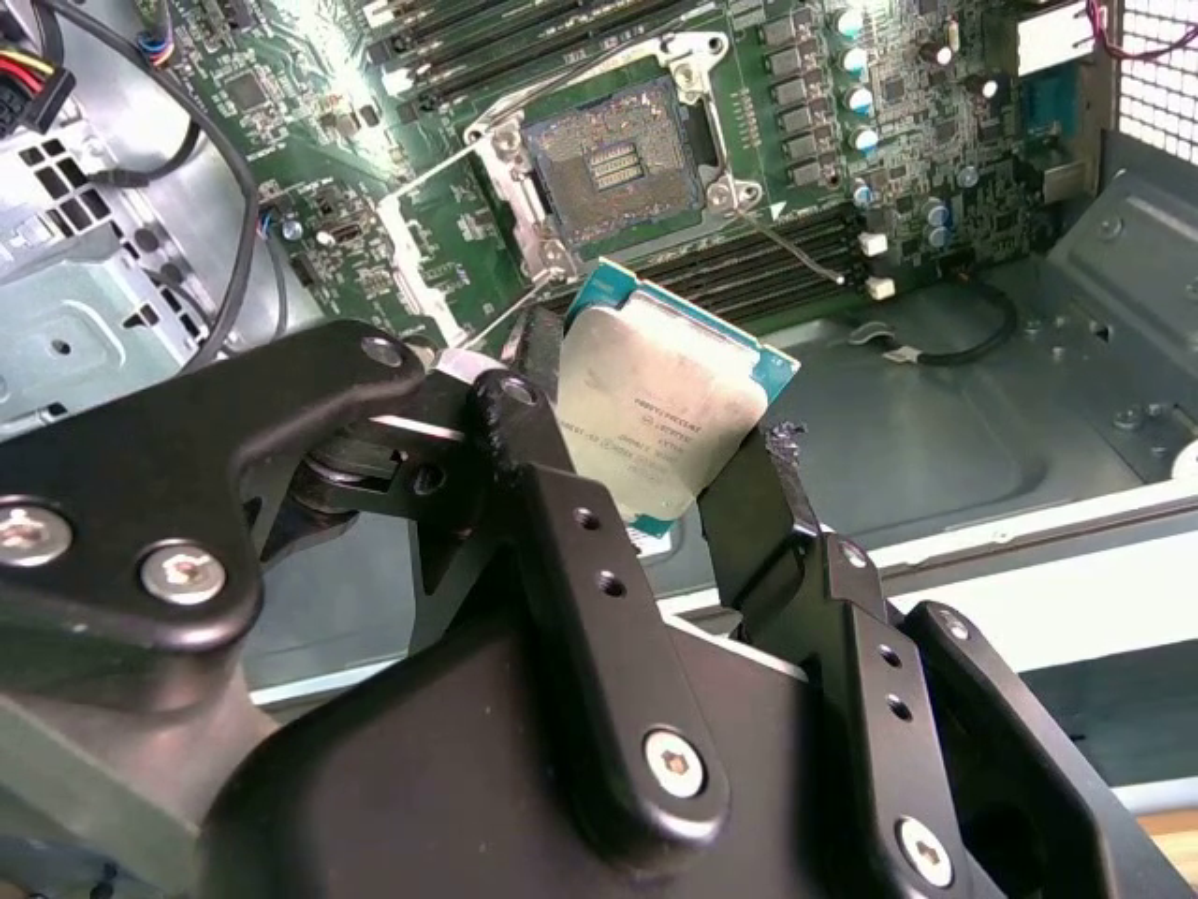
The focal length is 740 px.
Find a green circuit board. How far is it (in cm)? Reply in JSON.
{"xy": [343, 98], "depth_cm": 27.6}
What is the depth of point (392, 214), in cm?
26.3
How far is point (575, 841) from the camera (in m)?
0.060
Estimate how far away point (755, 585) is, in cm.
12.5
